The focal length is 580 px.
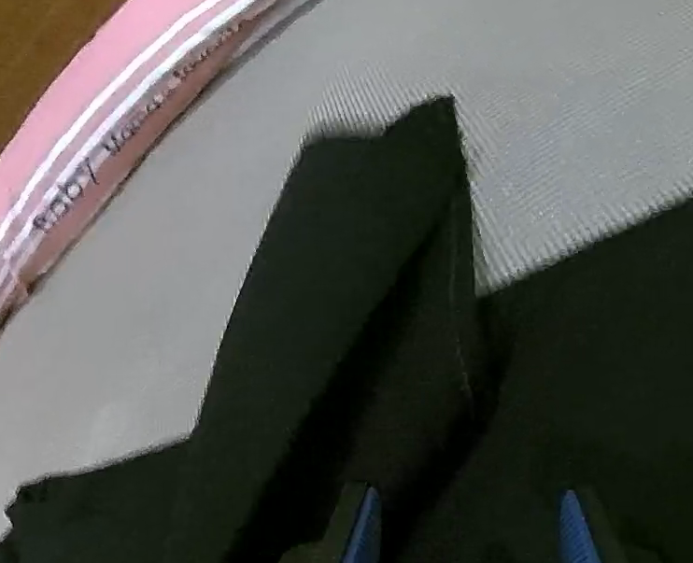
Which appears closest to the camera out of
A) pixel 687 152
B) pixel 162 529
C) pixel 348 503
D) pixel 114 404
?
pixel 348 503

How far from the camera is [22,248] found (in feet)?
1.712

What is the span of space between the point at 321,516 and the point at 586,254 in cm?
12.5

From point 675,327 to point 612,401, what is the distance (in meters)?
0.029

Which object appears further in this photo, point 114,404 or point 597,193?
point 114,404

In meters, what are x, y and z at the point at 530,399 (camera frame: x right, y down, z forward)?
(0.055, 0.035, 0.165)

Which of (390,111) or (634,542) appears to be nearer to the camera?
(634,542)

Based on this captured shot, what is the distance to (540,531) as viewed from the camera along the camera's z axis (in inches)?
5.67

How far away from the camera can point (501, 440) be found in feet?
0.541

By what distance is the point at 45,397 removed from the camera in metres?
0.431

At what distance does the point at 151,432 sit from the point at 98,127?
0.294 meters

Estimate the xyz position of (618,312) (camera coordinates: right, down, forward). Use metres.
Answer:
(0.081, 0.008, 0.159)

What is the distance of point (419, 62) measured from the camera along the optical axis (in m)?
0.300

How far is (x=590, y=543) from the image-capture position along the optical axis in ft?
0.285

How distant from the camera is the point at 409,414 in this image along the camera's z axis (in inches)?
7.20

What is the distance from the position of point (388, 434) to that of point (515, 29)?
20.9 centimetres

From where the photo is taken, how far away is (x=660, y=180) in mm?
177

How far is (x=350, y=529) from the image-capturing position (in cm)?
9.9

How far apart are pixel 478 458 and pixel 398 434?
0.028 metres

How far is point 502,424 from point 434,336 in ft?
0.129

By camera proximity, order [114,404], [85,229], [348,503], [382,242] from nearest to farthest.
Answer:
[348,503] → [382,242] → [114,404] → [85,229]

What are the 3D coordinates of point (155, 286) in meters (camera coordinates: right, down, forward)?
(-0.127, 0.000, 0.370)

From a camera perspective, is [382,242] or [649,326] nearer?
[649,326]
